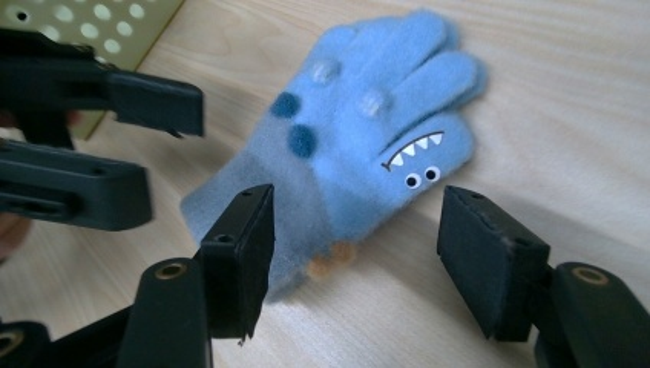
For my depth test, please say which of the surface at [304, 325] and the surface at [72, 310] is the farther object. the surface at [72, 310]
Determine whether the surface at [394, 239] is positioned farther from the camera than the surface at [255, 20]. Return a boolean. false
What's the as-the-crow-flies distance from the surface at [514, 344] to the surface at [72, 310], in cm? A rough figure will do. approximately 23 cm
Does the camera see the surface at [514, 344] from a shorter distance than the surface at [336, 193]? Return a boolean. true
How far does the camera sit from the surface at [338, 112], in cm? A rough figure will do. approximately 14 cm
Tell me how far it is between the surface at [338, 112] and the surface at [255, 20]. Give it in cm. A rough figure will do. approximately 11 cm
